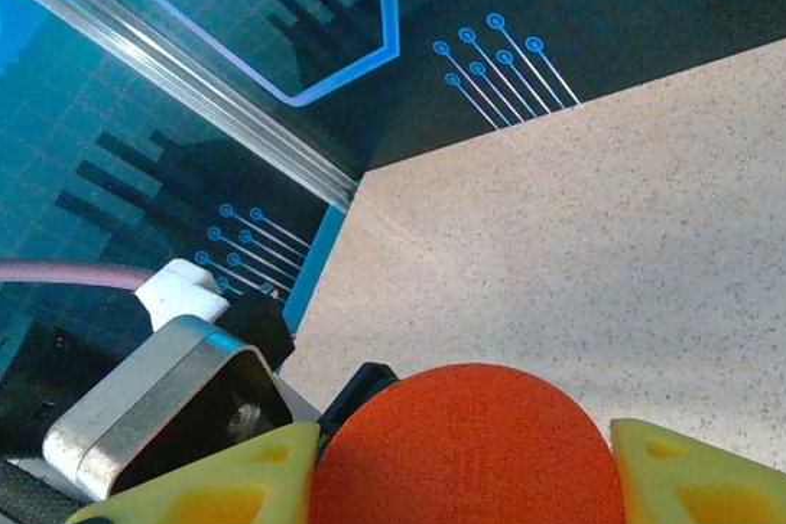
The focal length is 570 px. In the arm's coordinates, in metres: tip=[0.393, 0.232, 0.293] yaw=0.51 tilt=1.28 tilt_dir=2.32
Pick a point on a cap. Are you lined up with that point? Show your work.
Cap: pixel (465, 479)
Where the gripper would land if it went straight down: (468, 456)
Offset right in the image ≈ 0.008 m
Offset up in the image ≈ -0.009 m
Image right, in the arm's axes = (cos(yaw), sin(yaw)) = (cos(0.51), sin(0.51)) = (0.873, 0.488)
Image up, in the arm's axes = (-sin(yaw), cos(yaw)) = (-0.488, 0.873)
Move = offset right * image right + offset up * image up = 0.008 * (0.873, 0.488) + (-0.009) * (-0.488, 0.873) = (0.011, -0.004) m
Target = tip + move = (0.393, 0.232) + (0.011, -0.004) = (0.404, 0.228) m
Distance to move = sqrt(0.011^2 + (-0.004)^2) = 0.012 m
Lined up (within 0.02 m)? 0.012 < 0.02, so yes
